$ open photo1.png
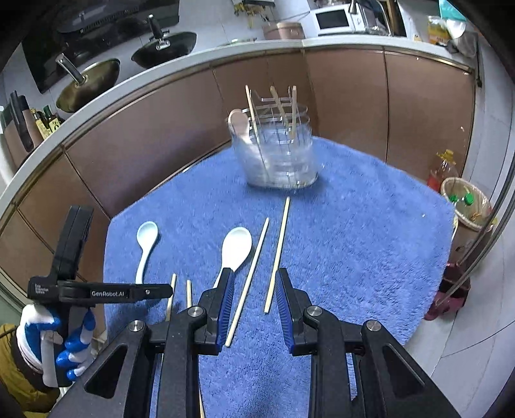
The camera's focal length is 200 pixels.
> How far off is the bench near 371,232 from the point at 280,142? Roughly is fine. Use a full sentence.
The point at 280,142 and the bench near 371,232 sit about 192 millimetres from each other.
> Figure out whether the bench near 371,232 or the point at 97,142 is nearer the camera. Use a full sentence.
Checking the point at 97,142 against the bench near 371,232, the one with less depth is the bench near 371,232.
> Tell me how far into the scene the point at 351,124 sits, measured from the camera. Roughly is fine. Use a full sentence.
The point at 351,124 has a depth from the camera of 914 millimetres.
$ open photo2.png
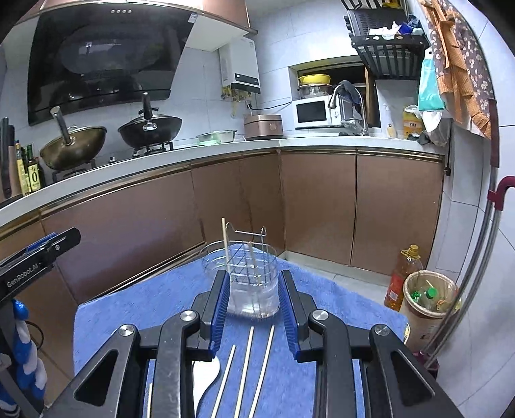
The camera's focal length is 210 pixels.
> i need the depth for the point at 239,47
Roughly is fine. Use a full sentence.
The z-distance from the camera to the point at 239,47 is 1345 millimetres.
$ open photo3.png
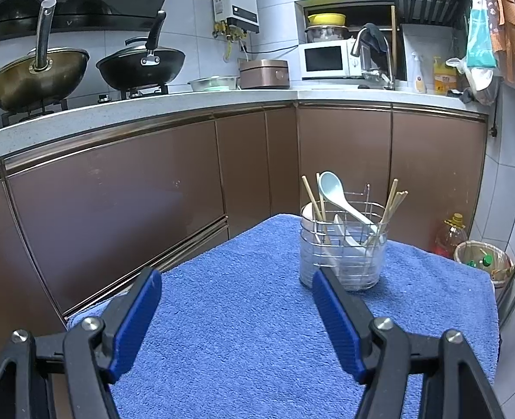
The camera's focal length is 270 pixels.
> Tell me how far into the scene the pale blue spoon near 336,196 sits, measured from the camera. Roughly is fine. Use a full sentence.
The pale blue spoon near 336,196 sits 414 millimetres from the camera.
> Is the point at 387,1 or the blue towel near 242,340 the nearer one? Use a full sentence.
Between the point at 387,1 and the blue towel near 242,340, the lens is nearest to the blue towel near 242,340.
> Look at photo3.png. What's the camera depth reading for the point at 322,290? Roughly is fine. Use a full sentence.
The photo places the point at 322,290 at a depth of 108 millimetres.
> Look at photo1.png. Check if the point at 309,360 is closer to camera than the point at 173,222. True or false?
True.
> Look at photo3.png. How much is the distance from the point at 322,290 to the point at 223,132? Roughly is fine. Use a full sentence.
A straight line from the point at 322,290 to the point at 223,132 would be 724 millimetres long.
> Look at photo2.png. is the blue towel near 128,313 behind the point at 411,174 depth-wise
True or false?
False.
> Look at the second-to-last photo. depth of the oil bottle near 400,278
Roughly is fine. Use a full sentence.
In camera coordinates, the oil bottle near 400,278 has a depth of 747 millimetres.
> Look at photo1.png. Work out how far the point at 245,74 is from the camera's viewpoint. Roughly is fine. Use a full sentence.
The distance from the camera to the point at 245,74 is 638 millimetres.
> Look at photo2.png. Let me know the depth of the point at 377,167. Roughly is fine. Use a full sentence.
The z-distance from the camera to the point at 377,167 is 860 millimetres.
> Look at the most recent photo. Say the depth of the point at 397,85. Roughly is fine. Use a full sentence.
Seen from the camera, the point at 397,85 lies at a depth of 1334 millimetres.
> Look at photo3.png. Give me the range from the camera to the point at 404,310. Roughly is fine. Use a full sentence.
The point at 404,310 sits 368 millimetres from the camera.
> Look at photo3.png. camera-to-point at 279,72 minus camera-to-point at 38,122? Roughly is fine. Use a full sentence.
How much farther the point at 279,72 is than the point at 38,122 from the camera: 1137 millimetres.
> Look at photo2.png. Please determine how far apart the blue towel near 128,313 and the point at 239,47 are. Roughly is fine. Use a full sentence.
In the real scene, the blue towel near 128,313 and the point at 239,47 are separated by 1873 millimetres, point to point.
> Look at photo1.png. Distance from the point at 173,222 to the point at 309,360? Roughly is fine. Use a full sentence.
The actual distance between the point at 309,360 and the point at 173,222 is close to 344 millimetres.
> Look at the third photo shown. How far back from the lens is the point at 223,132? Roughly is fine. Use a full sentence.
The point at 223,132 is at a depth of 770 millimetres.
